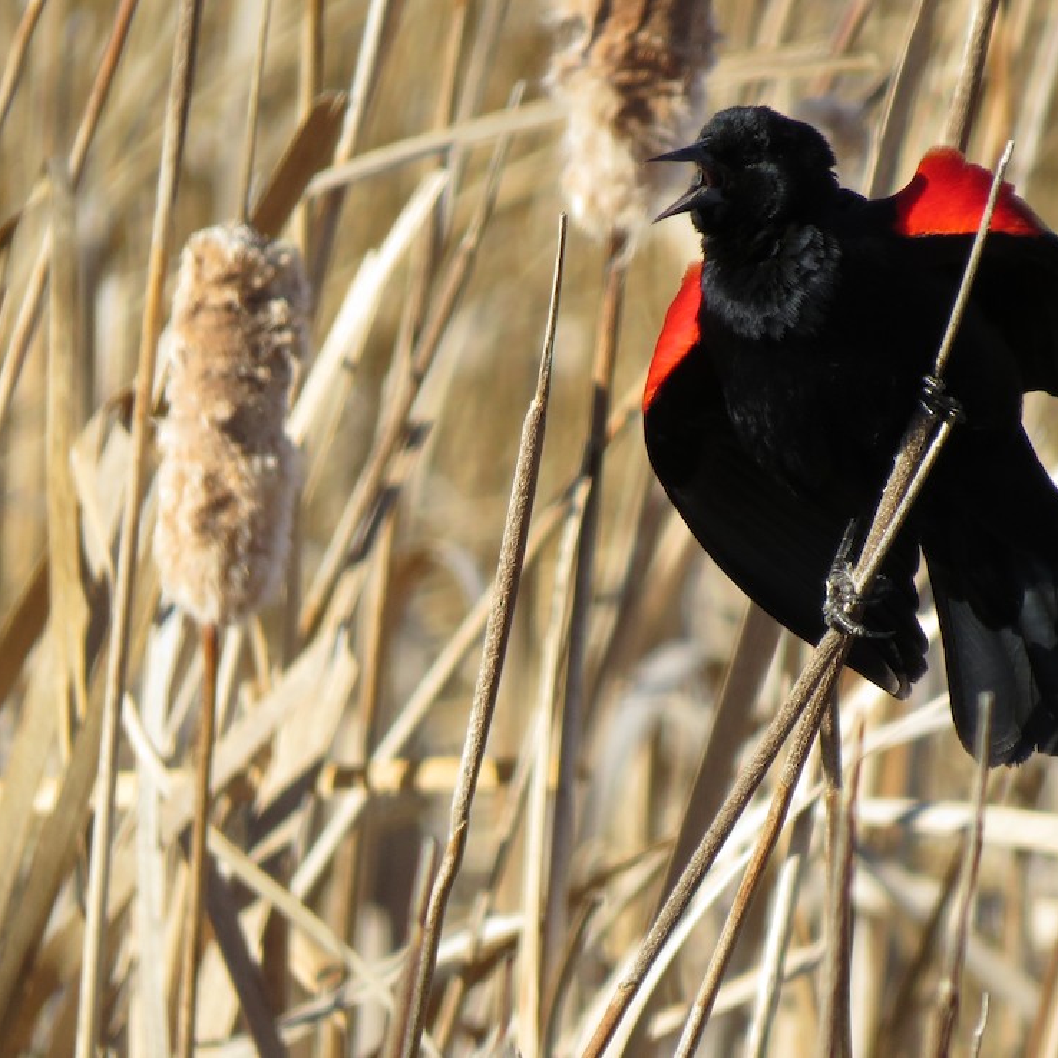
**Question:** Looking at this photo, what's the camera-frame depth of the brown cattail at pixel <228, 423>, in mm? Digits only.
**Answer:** 654

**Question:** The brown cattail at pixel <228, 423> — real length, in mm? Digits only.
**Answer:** 106

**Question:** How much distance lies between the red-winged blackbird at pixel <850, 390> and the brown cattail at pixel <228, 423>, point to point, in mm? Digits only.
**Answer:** 175

